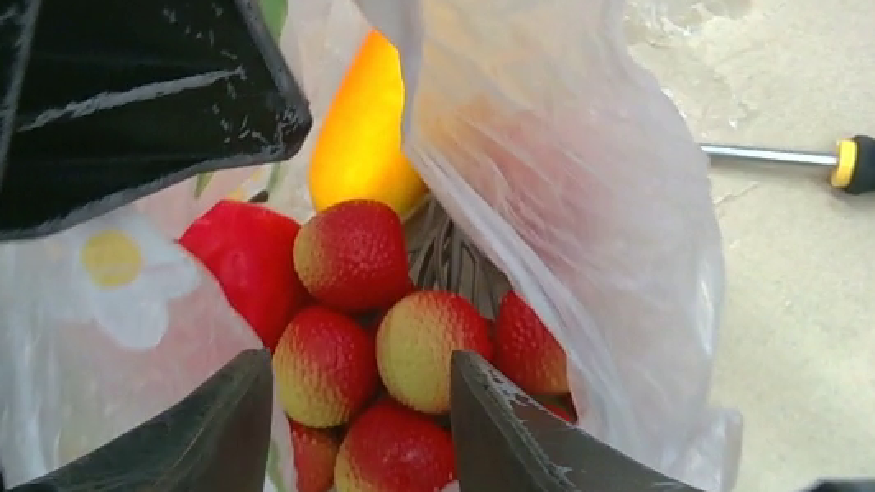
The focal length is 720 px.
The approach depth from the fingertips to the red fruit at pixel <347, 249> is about 76 mm.
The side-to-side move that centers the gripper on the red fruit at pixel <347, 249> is 5 mm left.
